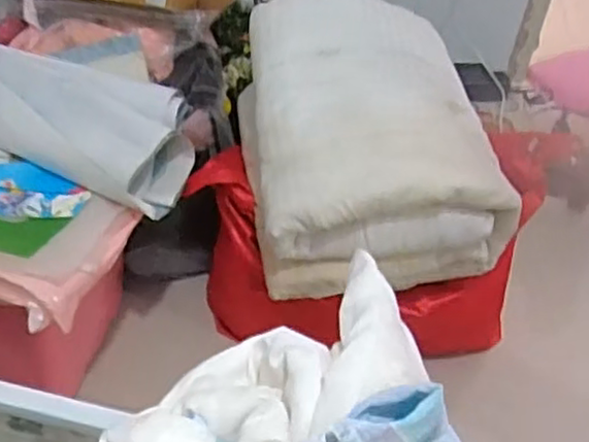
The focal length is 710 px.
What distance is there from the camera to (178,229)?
1462 millimetres

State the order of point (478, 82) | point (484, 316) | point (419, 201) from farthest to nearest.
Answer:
1. point (478, 82)
2. point (484, 316)
3. point (419, 201)

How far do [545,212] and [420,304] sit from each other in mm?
1040

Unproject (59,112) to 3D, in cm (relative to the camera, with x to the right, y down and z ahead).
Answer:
(-38.5, -17.7, 114.6)

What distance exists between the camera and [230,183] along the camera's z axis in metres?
1.24

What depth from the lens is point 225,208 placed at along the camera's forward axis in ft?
4.08

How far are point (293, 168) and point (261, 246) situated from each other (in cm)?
18.0

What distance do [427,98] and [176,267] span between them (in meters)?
0.63

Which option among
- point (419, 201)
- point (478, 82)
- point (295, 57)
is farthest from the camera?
point (478, 82)

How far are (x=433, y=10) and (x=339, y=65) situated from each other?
56.2 cm

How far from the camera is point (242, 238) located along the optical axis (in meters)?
1.24

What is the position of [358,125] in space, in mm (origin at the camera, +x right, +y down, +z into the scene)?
(96, -144, 1061)

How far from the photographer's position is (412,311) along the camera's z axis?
1246mm

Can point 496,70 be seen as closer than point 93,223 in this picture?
No

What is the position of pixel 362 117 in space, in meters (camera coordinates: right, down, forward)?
(0.102, -0.155, 1.066)

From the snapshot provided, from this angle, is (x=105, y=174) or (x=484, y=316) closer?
(x=105, y=174)

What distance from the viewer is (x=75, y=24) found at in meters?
1.38

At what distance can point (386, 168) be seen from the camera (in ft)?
3.38

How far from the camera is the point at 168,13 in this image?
1264 millimetres

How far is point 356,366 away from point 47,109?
92.5 centimetres

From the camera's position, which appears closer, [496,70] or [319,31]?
[319,31]

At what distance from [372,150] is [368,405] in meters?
0.70

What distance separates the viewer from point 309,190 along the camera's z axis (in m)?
1.04
